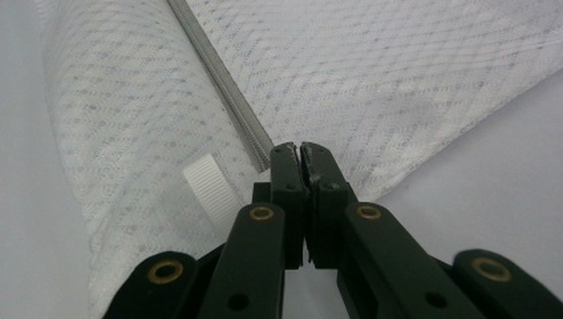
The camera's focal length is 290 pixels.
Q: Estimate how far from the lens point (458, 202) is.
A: approximately 9.8 centimeters
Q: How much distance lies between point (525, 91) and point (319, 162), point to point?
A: approximately 8.9 centimeters
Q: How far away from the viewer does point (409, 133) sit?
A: approximately 11.0 centimeters
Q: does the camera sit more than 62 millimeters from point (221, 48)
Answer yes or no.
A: yes
